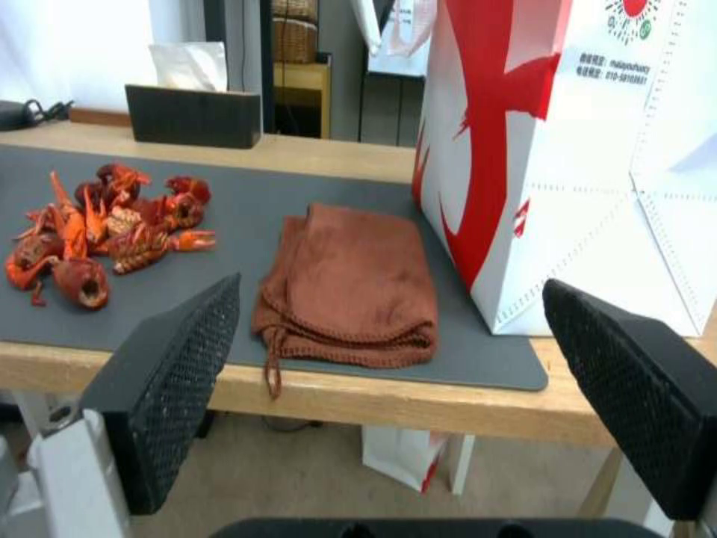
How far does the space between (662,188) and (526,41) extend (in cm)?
14.8

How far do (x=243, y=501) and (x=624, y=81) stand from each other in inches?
42.63

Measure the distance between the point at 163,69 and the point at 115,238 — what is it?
47.4cm

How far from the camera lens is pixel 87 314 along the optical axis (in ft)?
0.96

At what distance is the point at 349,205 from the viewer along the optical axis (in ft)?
1.78

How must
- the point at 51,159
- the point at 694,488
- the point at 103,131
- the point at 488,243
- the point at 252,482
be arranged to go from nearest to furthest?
the point at 694,488 < the point at 488,243 < the point at 51,159 < the point at 103,131 < the point at 252,482

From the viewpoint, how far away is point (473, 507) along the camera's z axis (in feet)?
3.56

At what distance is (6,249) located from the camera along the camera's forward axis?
0.36m

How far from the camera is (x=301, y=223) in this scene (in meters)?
0.43

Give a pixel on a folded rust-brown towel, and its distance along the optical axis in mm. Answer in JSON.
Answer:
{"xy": [355, 287], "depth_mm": 334}

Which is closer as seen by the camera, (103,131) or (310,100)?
(103,131)

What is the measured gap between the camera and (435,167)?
414mm

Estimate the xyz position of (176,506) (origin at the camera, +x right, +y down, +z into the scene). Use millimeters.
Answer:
(-496, 475, 980)

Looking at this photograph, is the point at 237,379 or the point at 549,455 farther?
the point at 549,455

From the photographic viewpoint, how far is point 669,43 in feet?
0.84

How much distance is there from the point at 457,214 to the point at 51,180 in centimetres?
57.2

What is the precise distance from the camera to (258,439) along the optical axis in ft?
3.87

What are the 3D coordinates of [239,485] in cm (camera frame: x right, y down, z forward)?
(-34.8, 46.2, 105.0)

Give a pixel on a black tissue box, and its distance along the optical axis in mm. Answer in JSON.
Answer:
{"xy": [192, 111], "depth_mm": 722}
